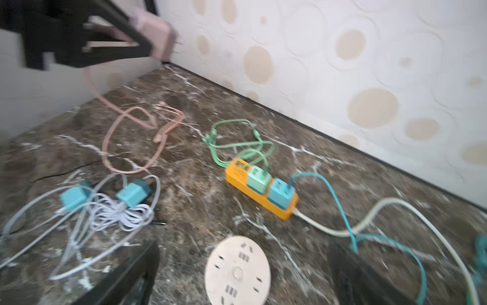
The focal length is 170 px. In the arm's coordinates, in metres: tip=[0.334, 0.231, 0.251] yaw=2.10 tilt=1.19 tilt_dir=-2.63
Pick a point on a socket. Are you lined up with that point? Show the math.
Socket: pixel (238, 272)
Where the gripper would land if lowered straight down: (234, 288)
Gap right in the image ≈ 0.008 m
Gap up in the image ≈ 0.019 m
Image right, in the arm's axes = (cos(yaw), sin(yaw)) = (cos(2.10), sin(2.10)) = (-0.505, 0.863)
Image up, in the arm's axes = (-sin(yaw), cos(yaw)) = (-0.863, -0.505)
Move = gap right × image right + gap up × image up = 0.008 × (-0.505, 0.863) + 0.019 × (-0.863, -0.505) = (-0.020, -0.003) m
New position = tip + move = (0.334, 0.231) + (-0.020, -0.003) = (0.314, 0.228) m
Distance to move = √((-0.020)² + (-0.003)²) = 0.02022 m
Lined up (within 0.02 m)? 0.02022 ≥ 0.02, so no
